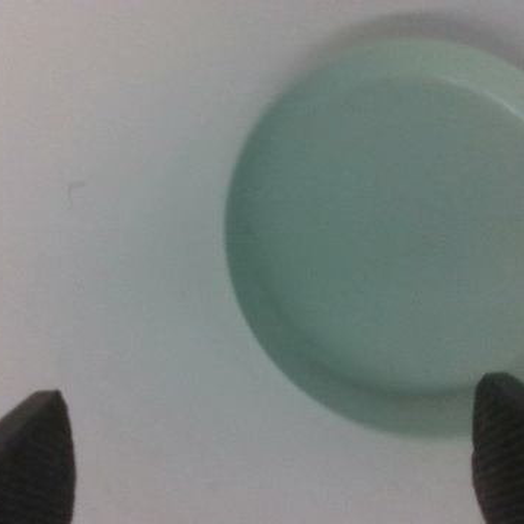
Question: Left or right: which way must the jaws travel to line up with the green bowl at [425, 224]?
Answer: right

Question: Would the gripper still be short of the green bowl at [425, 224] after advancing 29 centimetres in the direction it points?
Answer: nope

